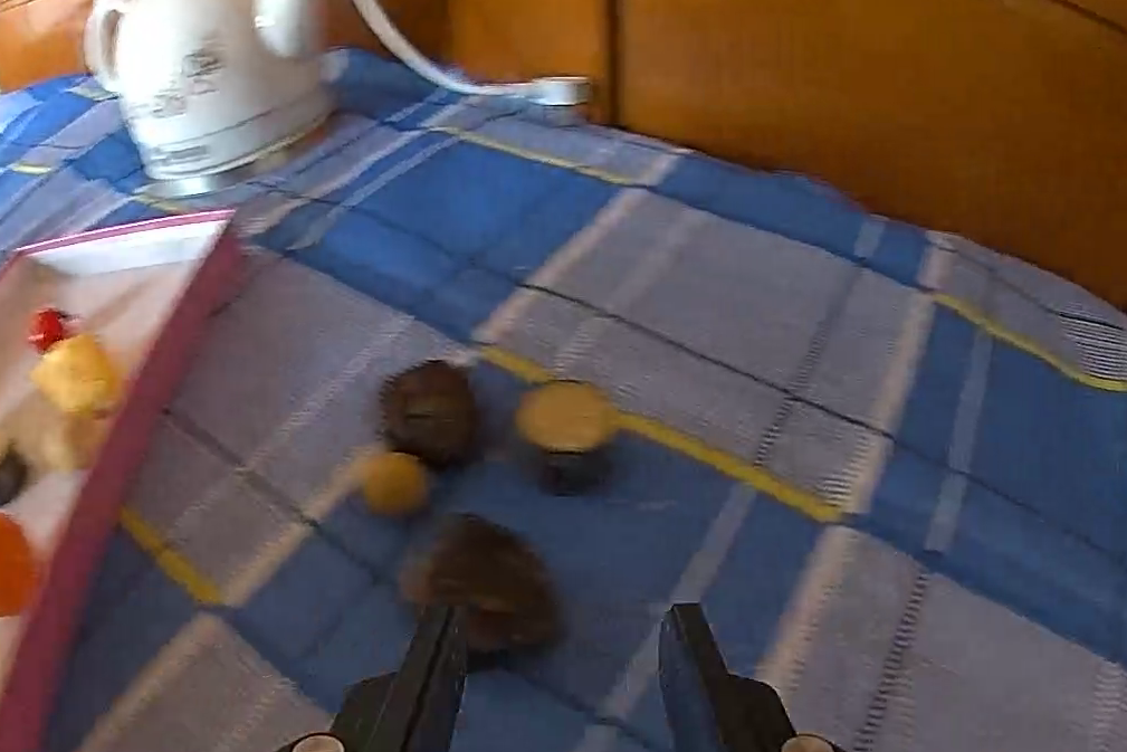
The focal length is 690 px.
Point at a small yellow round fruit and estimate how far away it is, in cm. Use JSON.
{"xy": [398, 483], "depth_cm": 23.5}
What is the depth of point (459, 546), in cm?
20.4
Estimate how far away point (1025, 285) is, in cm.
32.2
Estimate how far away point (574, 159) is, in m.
0.401
